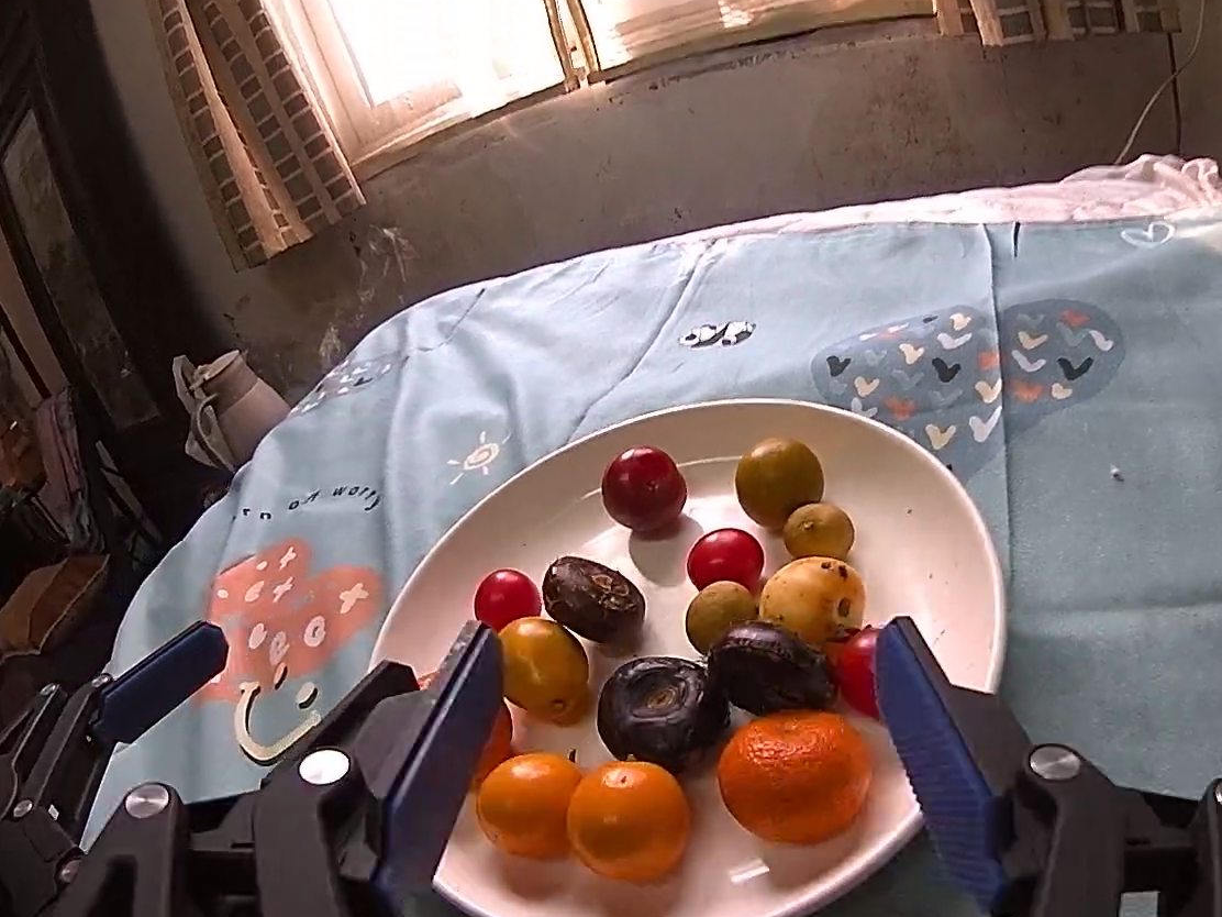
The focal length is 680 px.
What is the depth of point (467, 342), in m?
0.589
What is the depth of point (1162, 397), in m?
0.265
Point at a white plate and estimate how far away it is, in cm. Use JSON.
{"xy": [925, 556], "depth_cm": 25.3}
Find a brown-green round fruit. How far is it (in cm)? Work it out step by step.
Pixel: (779, 477)
Endpoints: (742, 507), (813, 452)
Span in pixels = sqrt((813 - 742)^2 + (507 - 452)^2) = 90 px
Actual span ≈ 3.8 cm
Distance = focal length * actual span / span in pixels = 680 * 3.8 / 90 = 28.7 cm
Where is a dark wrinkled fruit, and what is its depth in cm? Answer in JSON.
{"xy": [761, 665], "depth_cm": 20.2}
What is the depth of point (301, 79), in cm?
86.7
